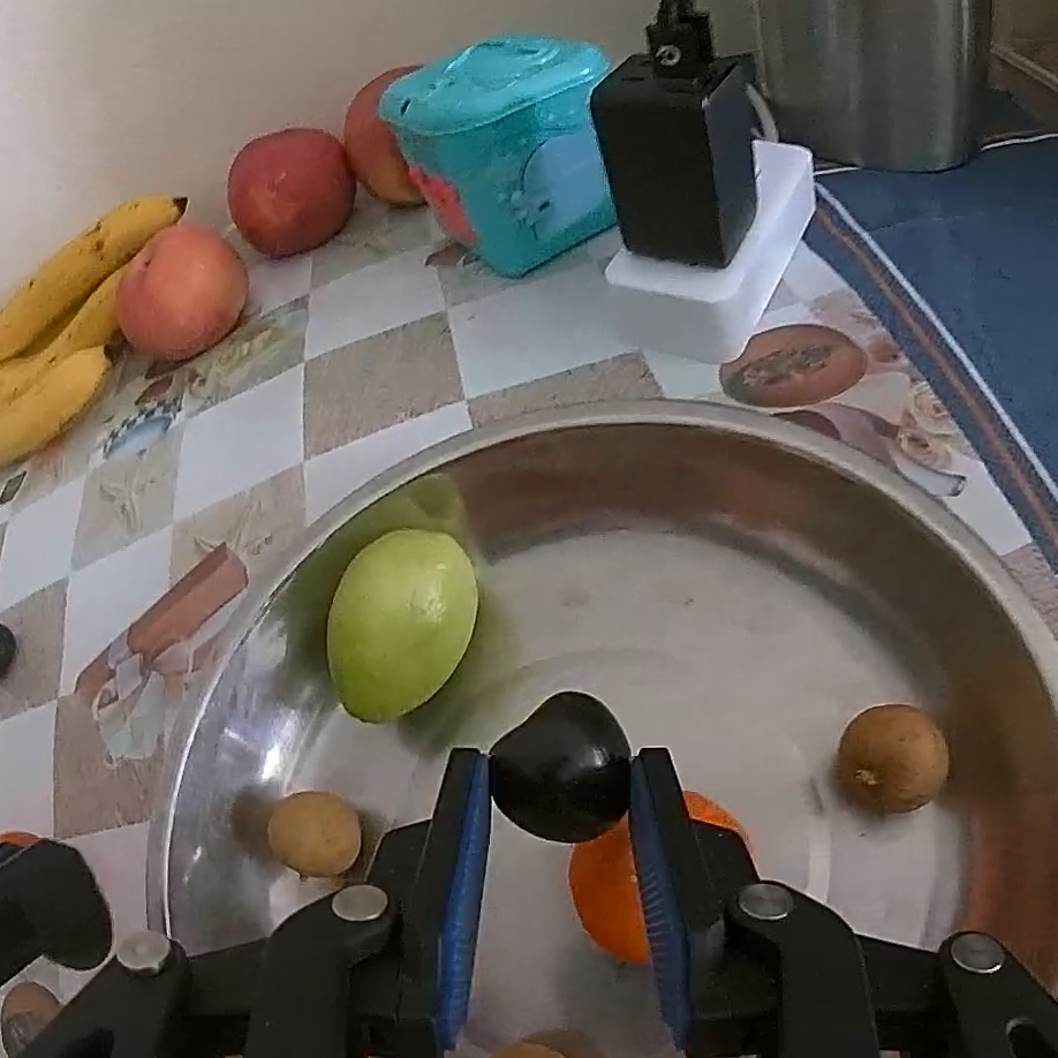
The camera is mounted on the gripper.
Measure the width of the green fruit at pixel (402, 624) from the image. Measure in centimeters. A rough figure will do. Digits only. 4
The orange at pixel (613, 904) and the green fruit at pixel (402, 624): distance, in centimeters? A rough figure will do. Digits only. 9
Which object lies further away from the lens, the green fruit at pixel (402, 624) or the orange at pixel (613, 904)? green fruit
